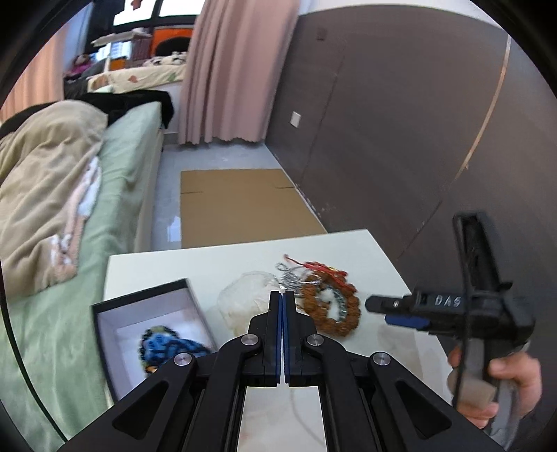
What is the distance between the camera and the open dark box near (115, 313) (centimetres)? The open dark box near (115, 313) sits about 15.1 centimetres away.
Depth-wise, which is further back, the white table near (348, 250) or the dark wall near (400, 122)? The dark wall is deeper.
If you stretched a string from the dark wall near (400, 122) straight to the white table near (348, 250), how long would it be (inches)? It's about 23.1 inches.
